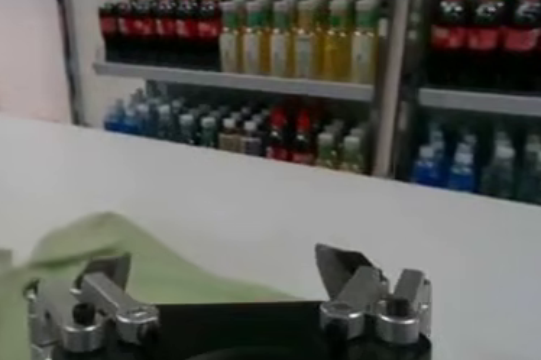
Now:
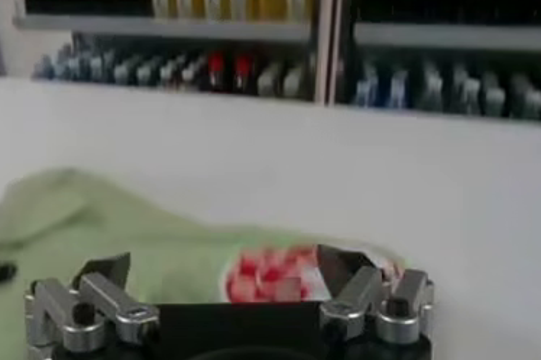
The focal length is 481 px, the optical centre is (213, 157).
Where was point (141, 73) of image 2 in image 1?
[205, 121]
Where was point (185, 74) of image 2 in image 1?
[248, 125]
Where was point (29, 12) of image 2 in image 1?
[108, 59]
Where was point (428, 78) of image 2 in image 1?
[498, 146]
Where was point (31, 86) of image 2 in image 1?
[97, 134]
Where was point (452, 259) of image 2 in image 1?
[476, 351]
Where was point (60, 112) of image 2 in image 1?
[118, 162]
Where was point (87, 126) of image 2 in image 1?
[140, 178]
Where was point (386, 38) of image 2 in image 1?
[453, 103]
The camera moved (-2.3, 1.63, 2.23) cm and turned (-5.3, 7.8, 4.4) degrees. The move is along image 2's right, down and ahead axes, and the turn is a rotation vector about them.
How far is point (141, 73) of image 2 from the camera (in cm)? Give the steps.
Same point in image 1: (205, 121)
Lens distortion: small
With the camera's turn undone = (205, 121) rotated by (5.3, -7.8, -4.4) degrees = (134, 78)
Parallax in x = 134 − 141 = -7 px, too small to triangulate
Depth ≈ 139.2 cm
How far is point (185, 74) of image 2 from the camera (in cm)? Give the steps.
Same point in image 1: (248, 125)
Lens distortion: small
With the camera's turn undone = (248, 125) rotated by (5.3, -7.8, -4.4) degrees = (178, 80)
Parallax in x = 178 − 185 = -7 px, too small to triangulate
Depth ≈ 134.8 cm
